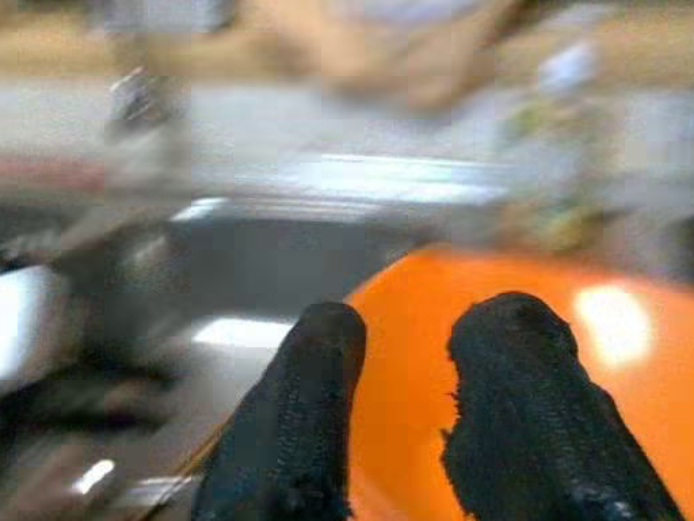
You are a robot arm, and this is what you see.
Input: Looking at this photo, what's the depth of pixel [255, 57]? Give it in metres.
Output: About 0.602 metres from the camera.
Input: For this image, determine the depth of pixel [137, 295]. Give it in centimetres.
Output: Maybe 56.8 centimetres.
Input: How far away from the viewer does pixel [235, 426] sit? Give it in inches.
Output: It's about 2.7 inches away.
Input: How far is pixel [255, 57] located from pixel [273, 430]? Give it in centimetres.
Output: I get 59.7 centimetres.
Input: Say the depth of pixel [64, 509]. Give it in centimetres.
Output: I'd say 41.3 centimetres.
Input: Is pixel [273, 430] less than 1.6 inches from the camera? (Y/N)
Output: N.
